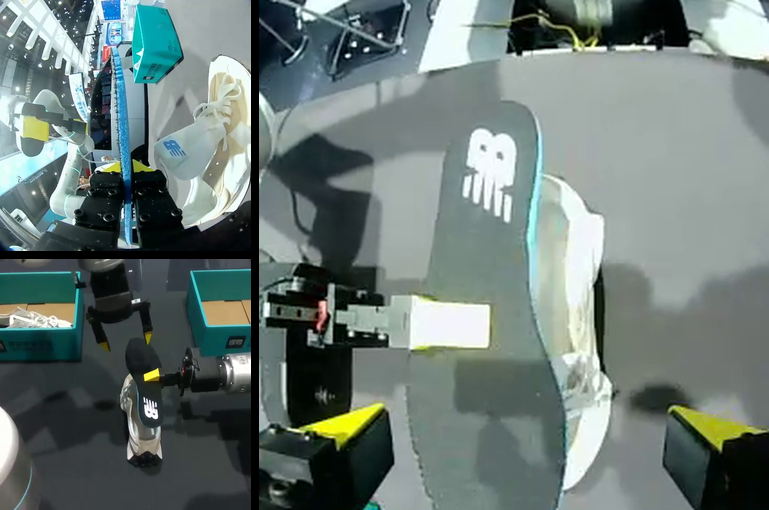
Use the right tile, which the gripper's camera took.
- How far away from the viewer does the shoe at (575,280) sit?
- 29.4 cm from the camera.
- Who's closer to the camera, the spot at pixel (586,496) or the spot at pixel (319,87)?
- The spot at pixel (586,496) sits closer.
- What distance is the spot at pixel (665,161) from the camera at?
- 39.4 cm, roughly.
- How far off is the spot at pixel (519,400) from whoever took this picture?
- It's about 17.9 cm away.
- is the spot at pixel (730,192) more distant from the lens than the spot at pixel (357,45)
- Nope
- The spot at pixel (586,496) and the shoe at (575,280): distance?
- 23.8 cm
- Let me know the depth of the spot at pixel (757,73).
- Around 38.5 cm.
